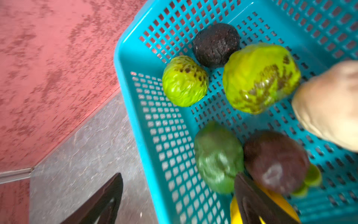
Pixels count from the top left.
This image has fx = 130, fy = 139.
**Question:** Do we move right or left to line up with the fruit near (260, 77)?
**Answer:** Right

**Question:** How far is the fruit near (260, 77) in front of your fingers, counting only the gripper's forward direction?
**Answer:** 61 mm

